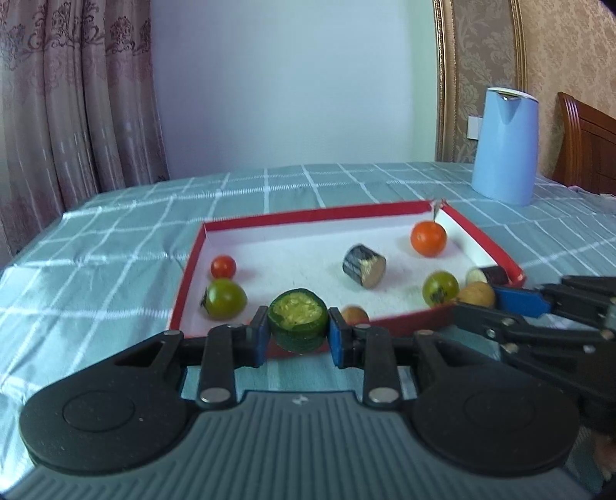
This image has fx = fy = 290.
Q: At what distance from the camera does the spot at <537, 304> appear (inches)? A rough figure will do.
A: About 5 in from the camera.
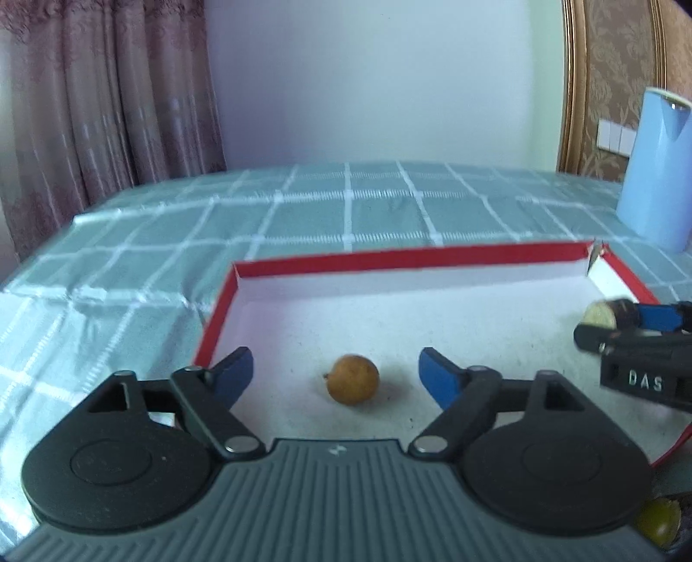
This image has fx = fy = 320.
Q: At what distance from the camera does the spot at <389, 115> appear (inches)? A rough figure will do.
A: About 38 in from the camera.
